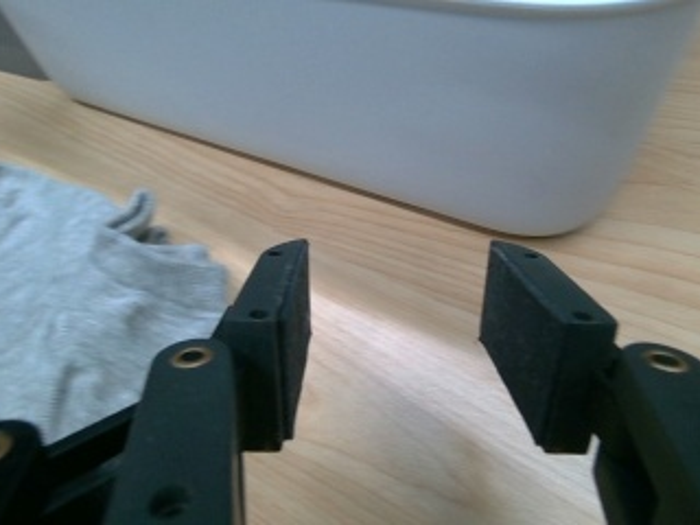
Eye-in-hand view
<question>What's the spatial distance between the point at x=368, y=36 and the point at x=574, y=440?
1) 10.8 cm
2) 20.7 cm</question>
<answer>1</answer>
<question>Is the distance from the camera to the point at x=574, y=440 greater than the distance to the point at x=666, y=167?
1) Yes
2) No</question>
<answer>2</answer>
<question>Find the depth of the point at x=257, y=386.
1) 3.1 cm
2) 4.8 cm
3) 7.4 cm</question>
<answer>3</answer>
<question>How far does the point at x=257, y=386 sit from the point at x=666, y=167?
1) 17.7 cm
2) 25.8 cm
3) 12.1 cm</question>
<answer>1</answer>
<question>does the point at x=510, y=27 sit closer to the lens than the point at x=368, y=36 does
1) No
2) Yes</question>
<answer>2</answer>
<question>I need the actual distance from the point at x=458, y=421 to the point at x=609, y=191, not the on-screen one.
1) 8.3 cm
2) 5.9 cm
3) 4.2 cm
4) 3.0 cm</question>
<answer>1</answer>
<question>please estimate depth for the point at x=609, y=191
1) 14.2 cm
2) 7.1 cm
3) 10.0 cm
4) 5.0 cm</question>
<answer>1</answer>
<question>Camera distance of the point at x=458, y=421?
1) 12.3 cm
2) 1.5 cm
3) 3.1 cm
4) 6.2 cm</question>
<answer>1</answer>
